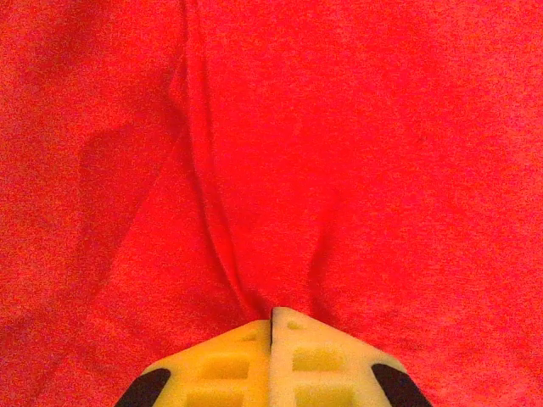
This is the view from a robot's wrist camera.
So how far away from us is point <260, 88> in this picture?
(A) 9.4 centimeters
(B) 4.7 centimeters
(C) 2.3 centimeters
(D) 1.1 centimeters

(A)

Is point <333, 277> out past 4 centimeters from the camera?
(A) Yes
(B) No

(A)

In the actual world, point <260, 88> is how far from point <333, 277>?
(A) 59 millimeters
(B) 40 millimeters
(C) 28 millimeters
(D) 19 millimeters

(A)

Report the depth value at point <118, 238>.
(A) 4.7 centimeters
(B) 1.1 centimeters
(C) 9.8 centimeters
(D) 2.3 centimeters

(C)

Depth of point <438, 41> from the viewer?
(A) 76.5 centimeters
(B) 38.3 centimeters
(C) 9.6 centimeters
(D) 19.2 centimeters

(C)

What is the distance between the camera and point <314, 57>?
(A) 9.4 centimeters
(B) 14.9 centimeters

(A)

